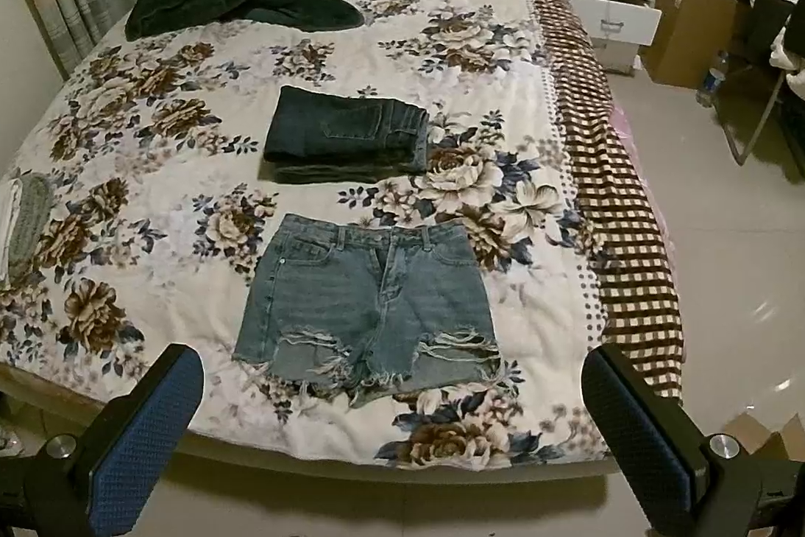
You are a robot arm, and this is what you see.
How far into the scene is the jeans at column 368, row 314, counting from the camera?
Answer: 77.3 cm
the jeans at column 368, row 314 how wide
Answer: 43.8 cm
